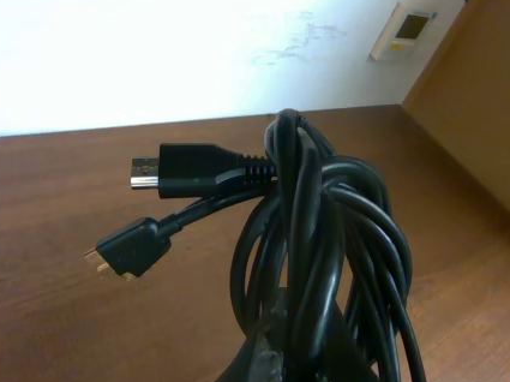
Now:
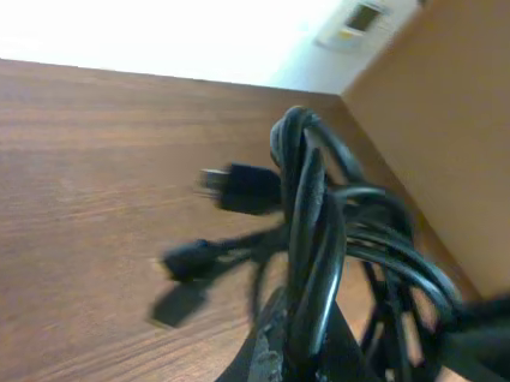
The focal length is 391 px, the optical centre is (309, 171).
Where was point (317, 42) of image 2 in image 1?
[370, 58]
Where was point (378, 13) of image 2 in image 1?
[427, 19]
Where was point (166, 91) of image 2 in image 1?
[241, 130]
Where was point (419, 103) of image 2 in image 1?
[483, 99]
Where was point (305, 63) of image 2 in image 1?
[361, 79]
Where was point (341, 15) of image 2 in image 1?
[390, 28]
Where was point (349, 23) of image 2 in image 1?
[399, 34]
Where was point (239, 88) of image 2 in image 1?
[304, 115]
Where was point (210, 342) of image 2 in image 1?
hidden
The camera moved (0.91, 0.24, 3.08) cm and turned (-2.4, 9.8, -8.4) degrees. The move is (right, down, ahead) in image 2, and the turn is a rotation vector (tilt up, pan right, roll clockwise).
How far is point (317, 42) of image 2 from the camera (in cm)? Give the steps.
In image 1: (370, 58)
Lens distortion: small
With the camera's turn undone = (370, 58) rotated by (2.4, -9.8, 8.4) degrees = (320, 47)
Parallax in y = 47 − 42 = 5 px, too small to triangulate
Estimated depth ≈ 80.4 cm
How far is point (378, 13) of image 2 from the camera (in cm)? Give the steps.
In image 1: (427, 19)
Lens distortion: small
With the camera's turn undone = (427, 19) rotated by (2.4, -9.8, 8.4) degrees = (380, 20)
Parallax in y = 20 − 13 = 7 px, too small to triangulate
Estimated depth ≈ 82.2 cm
